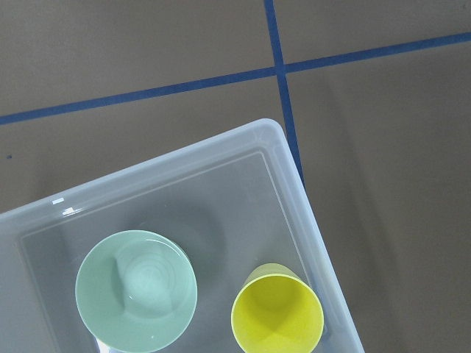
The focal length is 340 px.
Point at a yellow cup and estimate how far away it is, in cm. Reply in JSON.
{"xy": [277, 315], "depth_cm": 35.1}
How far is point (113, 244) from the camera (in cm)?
36.4
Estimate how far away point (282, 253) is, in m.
0.37
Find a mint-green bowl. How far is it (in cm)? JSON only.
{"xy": [136, 281], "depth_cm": 37.2}
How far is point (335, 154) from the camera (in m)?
0.37
